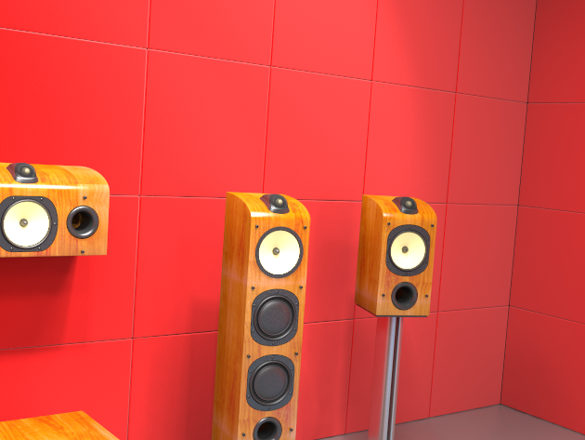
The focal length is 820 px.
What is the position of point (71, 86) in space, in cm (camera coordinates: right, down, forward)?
(-71, -43, 268)

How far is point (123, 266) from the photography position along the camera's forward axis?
9.36 ft

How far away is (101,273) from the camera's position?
281 centimetres

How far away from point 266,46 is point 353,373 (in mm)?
1413

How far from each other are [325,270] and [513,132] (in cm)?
126

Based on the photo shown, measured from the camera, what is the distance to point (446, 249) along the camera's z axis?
3.75m

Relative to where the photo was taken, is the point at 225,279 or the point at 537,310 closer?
the point at 225,279

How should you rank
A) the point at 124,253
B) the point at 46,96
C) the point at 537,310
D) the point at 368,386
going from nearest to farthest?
the point at 46,96 < the point at 124,253 < the point at 368,386 < the point at 537,310

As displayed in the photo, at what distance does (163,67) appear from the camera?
9.37 ft

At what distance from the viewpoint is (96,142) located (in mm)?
2747

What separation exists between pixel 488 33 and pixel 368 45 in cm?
73

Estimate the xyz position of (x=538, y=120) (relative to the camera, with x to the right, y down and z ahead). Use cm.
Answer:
(118, -48, 392)

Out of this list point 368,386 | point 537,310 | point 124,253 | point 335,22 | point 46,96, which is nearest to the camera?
point 46,96

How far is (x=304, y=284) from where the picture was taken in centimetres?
262

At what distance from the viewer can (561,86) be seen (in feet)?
12.5

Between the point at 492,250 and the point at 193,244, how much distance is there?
5.32ft

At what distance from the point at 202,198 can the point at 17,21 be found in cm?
86

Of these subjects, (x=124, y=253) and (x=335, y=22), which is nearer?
(x=124, y=253)

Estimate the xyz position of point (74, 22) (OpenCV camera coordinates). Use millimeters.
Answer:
(-695, -630, 2666)

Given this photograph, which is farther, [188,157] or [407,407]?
[407,407]

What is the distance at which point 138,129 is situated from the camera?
111 inches

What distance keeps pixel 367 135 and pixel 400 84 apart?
0.92ft

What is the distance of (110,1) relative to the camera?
272cm
